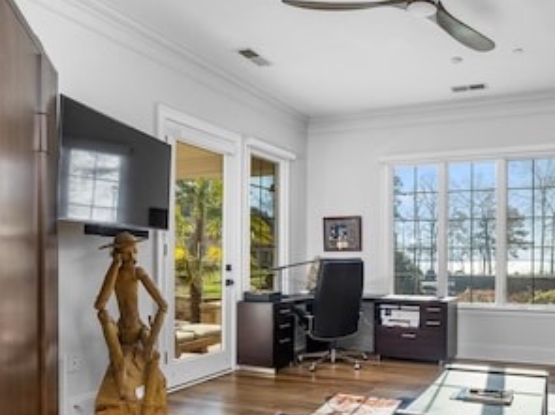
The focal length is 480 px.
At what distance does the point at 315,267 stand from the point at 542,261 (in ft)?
8.51

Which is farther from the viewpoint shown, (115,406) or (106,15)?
(106,15)

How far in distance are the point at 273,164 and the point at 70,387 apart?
3105 mm

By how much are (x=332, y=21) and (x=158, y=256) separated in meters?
2.24

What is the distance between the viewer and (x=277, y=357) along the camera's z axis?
465 cm

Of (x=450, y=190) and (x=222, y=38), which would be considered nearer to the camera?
(x=222, y=38)

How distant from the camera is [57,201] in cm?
287

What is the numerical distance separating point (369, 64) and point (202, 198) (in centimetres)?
198

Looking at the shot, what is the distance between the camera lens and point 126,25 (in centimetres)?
407

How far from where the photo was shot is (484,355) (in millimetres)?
4708

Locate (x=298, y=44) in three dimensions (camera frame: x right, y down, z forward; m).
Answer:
(0.23, -1.30, 4.12)

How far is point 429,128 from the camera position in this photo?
539 cm

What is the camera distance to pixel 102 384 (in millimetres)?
3468

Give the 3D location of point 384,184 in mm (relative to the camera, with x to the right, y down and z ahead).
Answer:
(1303, -265, 5625)

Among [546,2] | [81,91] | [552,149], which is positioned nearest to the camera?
[546,2]

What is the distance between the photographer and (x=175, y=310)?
438cm

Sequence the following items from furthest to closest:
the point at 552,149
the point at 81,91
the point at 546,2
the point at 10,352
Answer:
1. the point at 552,149
2. the point at 81,91
3. the point at 546,2
4. the point at 10,352

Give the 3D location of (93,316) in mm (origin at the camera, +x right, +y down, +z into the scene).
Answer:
(-1195, 778, 3692)

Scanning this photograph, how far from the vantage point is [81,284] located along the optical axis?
3.65 m

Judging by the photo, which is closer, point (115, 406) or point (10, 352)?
point (10, 352)

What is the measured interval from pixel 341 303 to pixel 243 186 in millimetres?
1525

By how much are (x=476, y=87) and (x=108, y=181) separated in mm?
3462

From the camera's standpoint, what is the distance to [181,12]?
385 cm
